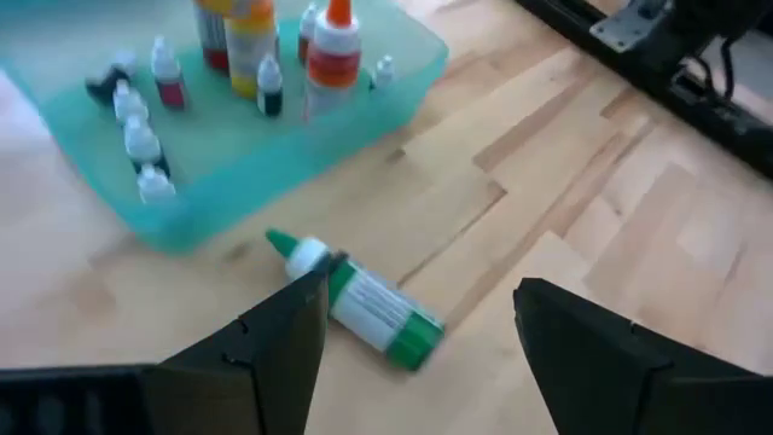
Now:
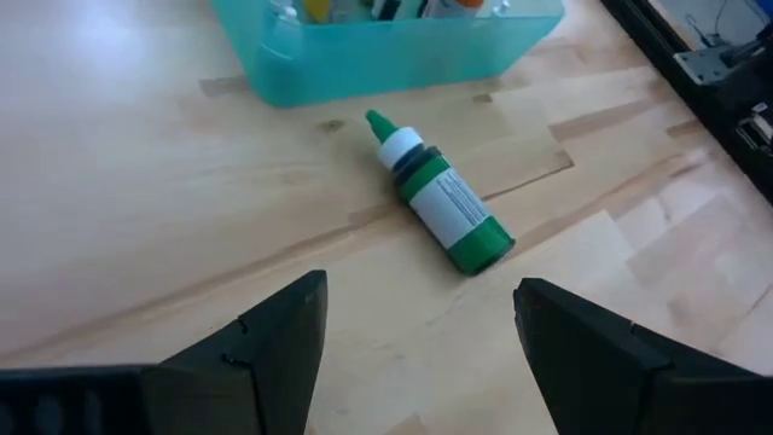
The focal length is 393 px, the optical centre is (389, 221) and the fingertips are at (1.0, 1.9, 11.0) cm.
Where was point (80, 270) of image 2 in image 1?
out of view
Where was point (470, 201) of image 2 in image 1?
[386, 303]
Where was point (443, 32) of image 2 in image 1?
[332, 122]
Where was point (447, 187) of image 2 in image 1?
[359, 296]
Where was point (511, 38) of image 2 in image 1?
[405, 94]
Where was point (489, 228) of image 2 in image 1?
[414, 325]
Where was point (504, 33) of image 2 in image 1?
[396, 95]
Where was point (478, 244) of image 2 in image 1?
[405, 349]
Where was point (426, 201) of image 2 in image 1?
[344, 311]
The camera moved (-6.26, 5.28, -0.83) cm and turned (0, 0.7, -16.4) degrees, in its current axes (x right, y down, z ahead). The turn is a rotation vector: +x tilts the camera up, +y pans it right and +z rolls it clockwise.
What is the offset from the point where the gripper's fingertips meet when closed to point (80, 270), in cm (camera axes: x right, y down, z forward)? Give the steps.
Match in image 1: out of view, so can't triangulate
Estimated depth ~ 16.4 cm
Right of the camera ~ -13.1 cm
Down from the camera ~ 2.1 cm
From the fingertips = (right, down, depth) - fingertips = (-13.1, 2.1, 16.4) - (1.0, 1.9, 11.0) = (-14.1, 0.2, 5.4) cm
Would closing now pinch that exact spot? no
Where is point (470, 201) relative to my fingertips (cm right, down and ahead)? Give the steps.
Match in image 1: (386, 303)
Lens distortion: small
Without the rotation = (386, 303) rotated by (0, -0.7, 16.4) degrees = (358, 298)
Shift in x = 358 - 470 = -112 px
Pixels from centre = 358 - 389 = -31 px
Depth = (focal length * move right - pixels from centre * move ahead) / shift = (393 * (-6.26) - (-31) * (-0.83)) / (-112) = (-2460.18 - 25.73) / (-112) = -2485.91 / (-112) = 22.2 cm
Right of the camera = (x - centre x) * depth / focal length = (470 - 389) * 22.2 / 393 = 4.6 cm
Down from the camera = (y - centre y) * depth / focal length = (201 - 221) * 22.2 / 393 = -1.1 cm
From the fingertips = (right, down, depth) - fingertips = (4.6, -1.1, 22.2) - (1.0, 1.9, 11.0) = (3.6, -3.0, 11.2) cm
Would closing now pinch that exact spot? no
